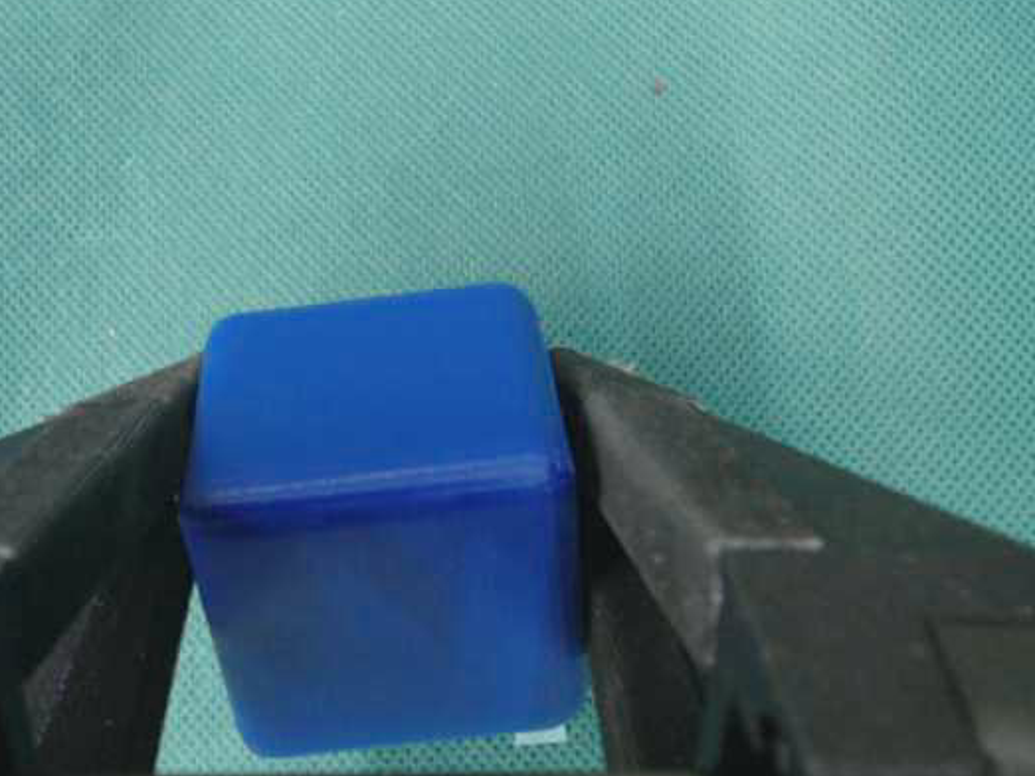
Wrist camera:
The breadth of the blue block is about 39 mm.
The estimated depth of the blue block from the camera is 130 mm.
